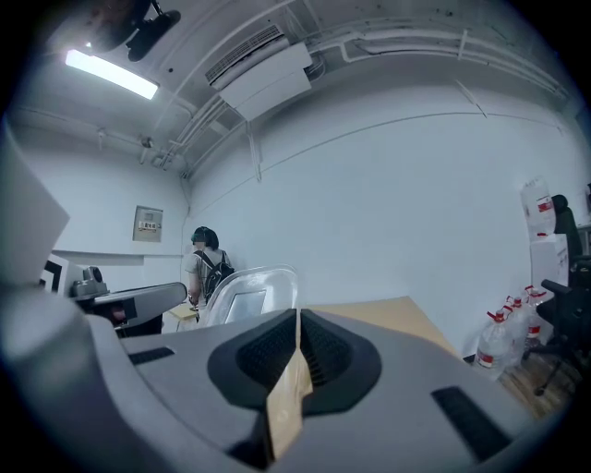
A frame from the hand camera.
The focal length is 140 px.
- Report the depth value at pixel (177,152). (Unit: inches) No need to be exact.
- approximately 64 inches
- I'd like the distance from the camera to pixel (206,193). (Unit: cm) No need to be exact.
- approximately 192 centimetres
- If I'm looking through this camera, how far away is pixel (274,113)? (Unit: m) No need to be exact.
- approximately 1.48 metres
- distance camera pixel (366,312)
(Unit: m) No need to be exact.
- approximately 0.73 metres
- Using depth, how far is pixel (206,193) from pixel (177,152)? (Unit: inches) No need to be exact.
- approximately 35 inches
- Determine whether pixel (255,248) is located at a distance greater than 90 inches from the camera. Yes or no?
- no
